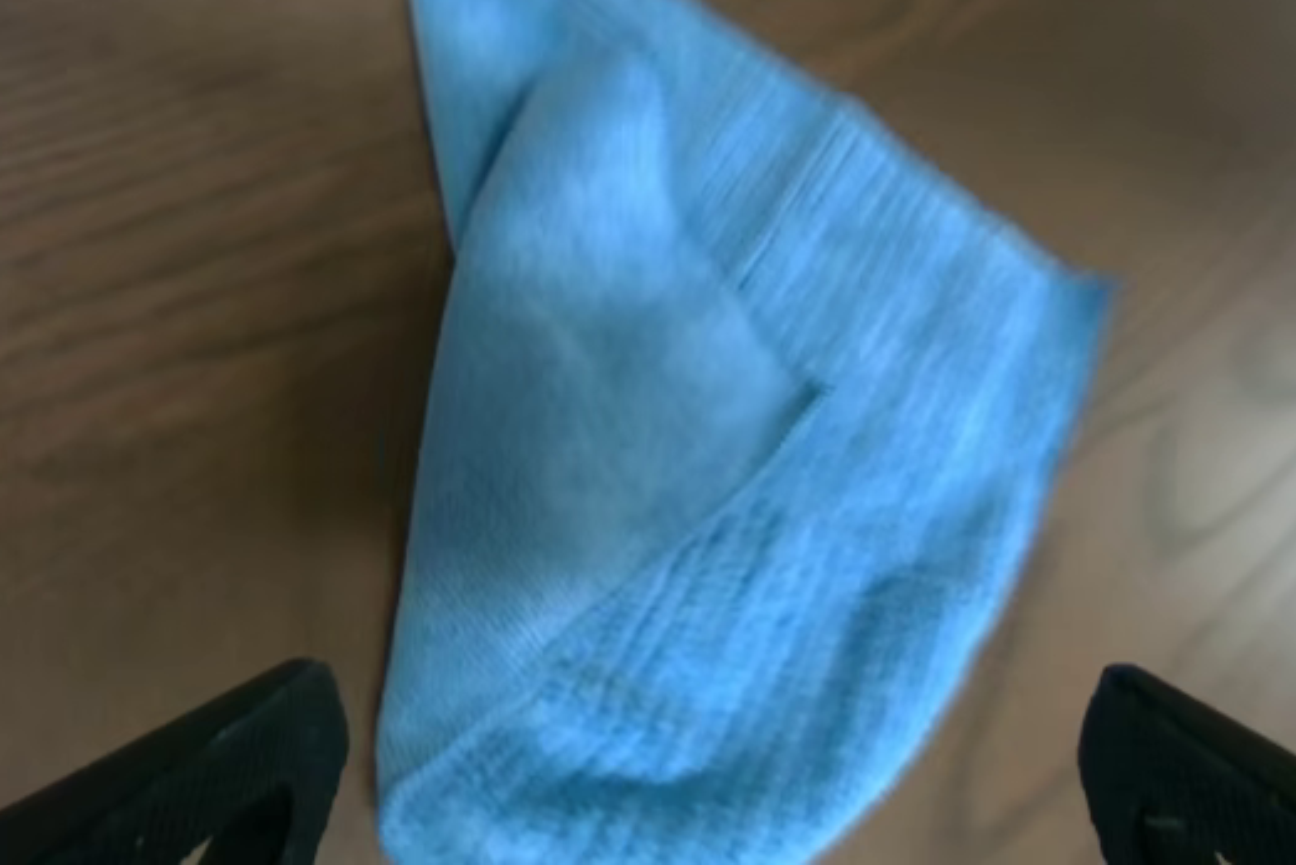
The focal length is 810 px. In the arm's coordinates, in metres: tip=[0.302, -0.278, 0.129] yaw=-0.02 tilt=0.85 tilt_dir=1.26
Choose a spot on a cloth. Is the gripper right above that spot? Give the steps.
Cloth: pixel (764, 348)
Spot straight below the gripper: (552, 704)
Error right in the picture ≈ 0.062 m
Error up in the picture ≈ 0.112 m
Picture right, in the arm's axes = (cos(yaw), sin(yaw)) = (cos(-0.02), sin(-0.02)) = (1.000, -0.020)
Picture up, in the arm's axes = (-sin(yaw), cos(yaw)) = (0.020, 1.000)
Move = error right × picture right + error up × picture up = 0.062 × (1.000, -0.020) + 0.112 × (0.020, 1.000) = (0.064, 0.111) m
Goal = tip + move = (0.302, -0.278) + (0.064, 0.111) = (0.366, -0.167) m
Distance to move = √(0.064² + 0.111²) = 0.128 m
Lined up (within 0.02 m)? 0.128 ≥ 0.02, so no
